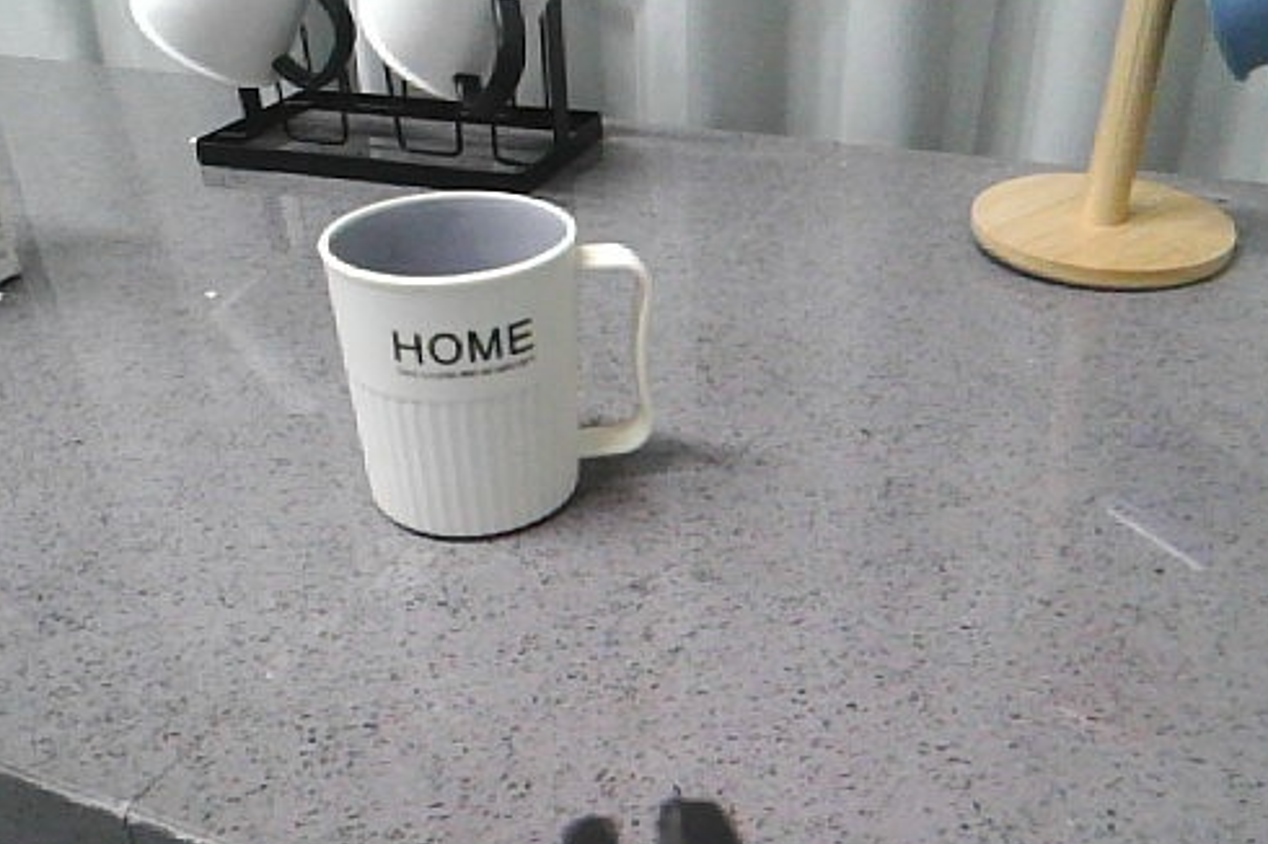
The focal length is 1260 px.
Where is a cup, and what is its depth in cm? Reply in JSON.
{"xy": [451, 286], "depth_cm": 35.2}
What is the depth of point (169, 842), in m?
0.32
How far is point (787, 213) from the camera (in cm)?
67.4
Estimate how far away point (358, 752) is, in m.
0.33
